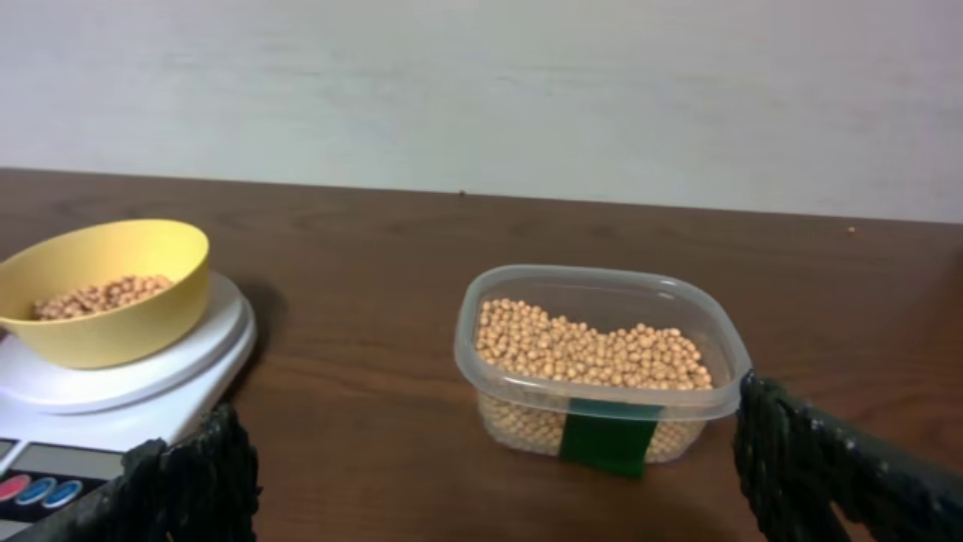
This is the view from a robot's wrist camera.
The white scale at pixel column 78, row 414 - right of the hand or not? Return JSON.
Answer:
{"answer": false}
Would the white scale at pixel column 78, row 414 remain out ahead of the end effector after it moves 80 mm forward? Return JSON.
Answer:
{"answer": true}
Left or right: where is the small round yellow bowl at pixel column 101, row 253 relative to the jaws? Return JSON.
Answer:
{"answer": "left"}
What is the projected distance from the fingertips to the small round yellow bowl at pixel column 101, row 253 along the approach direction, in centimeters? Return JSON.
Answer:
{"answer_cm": 23.9}
